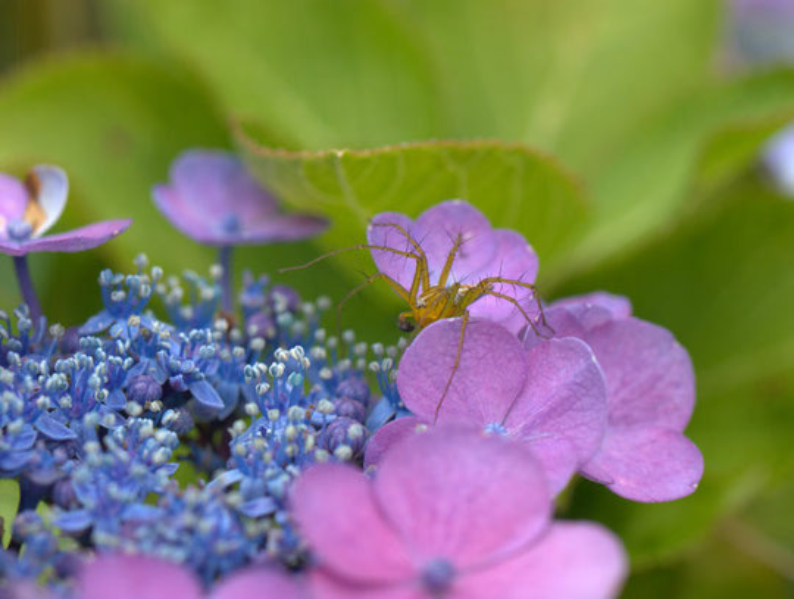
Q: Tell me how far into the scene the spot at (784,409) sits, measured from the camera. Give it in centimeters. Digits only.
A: 22.8
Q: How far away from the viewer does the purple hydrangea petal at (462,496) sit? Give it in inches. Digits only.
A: 5.1
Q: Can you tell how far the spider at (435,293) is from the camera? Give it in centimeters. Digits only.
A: 14.8
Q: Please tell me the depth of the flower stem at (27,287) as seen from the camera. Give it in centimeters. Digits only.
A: 16.2
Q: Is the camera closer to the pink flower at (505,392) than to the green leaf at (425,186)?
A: Yes.
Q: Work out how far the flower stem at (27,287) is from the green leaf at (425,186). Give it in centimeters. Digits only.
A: 5.0
